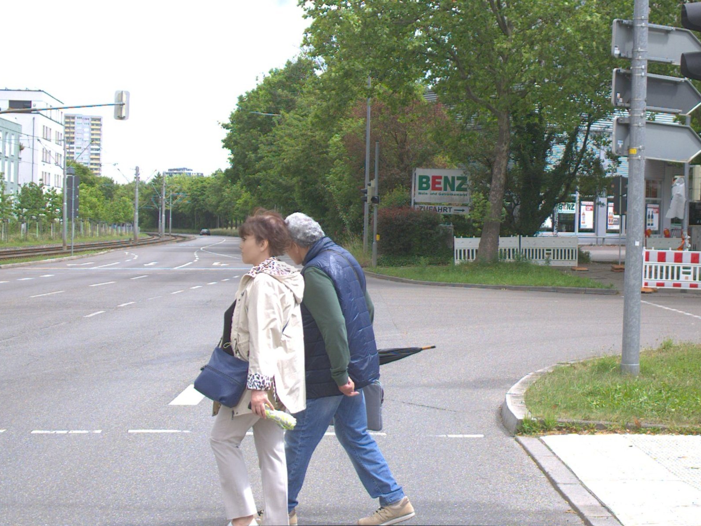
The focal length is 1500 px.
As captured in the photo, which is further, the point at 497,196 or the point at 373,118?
the point at 373,118

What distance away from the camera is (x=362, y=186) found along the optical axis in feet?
194

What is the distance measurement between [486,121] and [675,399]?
126 ft

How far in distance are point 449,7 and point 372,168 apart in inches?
534

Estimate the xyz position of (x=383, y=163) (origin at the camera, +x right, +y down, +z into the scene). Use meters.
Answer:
(1.27, -3.84, 58.38)

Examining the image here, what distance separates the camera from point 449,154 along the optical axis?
52570mm

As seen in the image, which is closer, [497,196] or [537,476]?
[537,476]

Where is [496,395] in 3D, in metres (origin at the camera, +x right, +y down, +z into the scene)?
(1.35, 1.22, 13.93)

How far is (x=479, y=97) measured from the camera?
46.6 metres

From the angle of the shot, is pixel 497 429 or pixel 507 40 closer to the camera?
pixel 497 429

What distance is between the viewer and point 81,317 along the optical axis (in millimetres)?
24207

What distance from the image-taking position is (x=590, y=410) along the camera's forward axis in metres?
11.6

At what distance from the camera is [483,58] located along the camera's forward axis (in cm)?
4510

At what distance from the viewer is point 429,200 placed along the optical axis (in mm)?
55234

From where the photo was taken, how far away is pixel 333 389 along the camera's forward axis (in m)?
7.38

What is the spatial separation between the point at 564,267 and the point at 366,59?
8.70 m

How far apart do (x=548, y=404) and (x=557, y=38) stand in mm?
29412

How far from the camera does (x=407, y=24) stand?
4340 cm

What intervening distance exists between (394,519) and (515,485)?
1798mm

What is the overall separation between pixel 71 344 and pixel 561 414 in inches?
354

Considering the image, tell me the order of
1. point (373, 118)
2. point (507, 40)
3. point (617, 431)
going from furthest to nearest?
point (373, 118), point (507, 40), point (617, 431)

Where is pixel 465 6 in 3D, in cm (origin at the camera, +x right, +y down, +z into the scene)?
(365, -808, 4762)

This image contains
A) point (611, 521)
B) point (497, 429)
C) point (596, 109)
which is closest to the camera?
point (611, 521)
